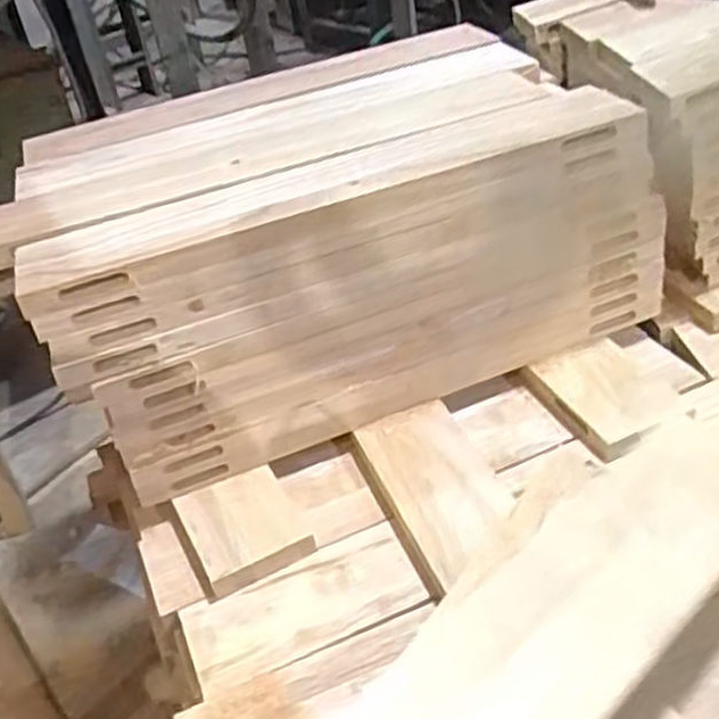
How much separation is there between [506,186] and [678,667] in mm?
348

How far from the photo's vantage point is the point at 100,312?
565mm

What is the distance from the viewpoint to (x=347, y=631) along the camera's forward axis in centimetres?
55.3

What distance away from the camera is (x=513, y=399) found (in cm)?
72.7

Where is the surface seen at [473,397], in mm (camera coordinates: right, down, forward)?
(99, 33, 733)

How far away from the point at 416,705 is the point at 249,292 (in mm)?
313

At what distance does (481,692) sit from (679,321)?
0.503 metres

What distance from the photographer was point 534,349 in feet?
2.365

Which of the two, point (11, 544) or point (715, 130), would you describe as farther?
point (11, 544)

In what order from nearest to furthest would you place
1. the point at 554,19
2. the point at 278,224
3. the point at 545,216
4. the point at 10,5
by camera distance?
the point at 278,224, the point at 545,216, the point at 554,19, the point at 10,5

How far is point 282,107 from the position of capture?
30.24 inches

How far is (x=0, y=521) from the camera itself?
1.120 metres

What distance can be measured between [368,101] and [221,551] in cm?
42.6

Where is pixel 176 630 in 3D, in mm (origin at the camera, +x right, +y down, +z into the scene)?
(-128, 189, 591)

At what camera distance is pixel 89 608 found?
3.268ft

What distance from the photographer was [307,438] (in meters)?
0.674

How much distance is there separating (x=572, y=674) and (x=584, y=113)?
447 millimetres

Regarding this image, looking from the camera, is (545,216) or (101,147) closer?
(545,216)

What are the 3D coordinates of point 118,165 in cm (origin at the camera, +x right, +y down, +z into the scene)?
(-20.6, -16.6, 71.4)

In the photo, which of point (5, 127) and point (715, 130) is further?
point (5, 127)

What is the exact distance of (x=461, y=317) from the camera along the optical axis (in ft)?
2.226

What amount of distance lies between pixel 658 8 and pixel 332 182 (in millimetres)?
462

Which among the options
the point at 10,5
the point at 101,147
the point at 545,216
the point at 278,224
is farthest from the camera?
the point at 10,5
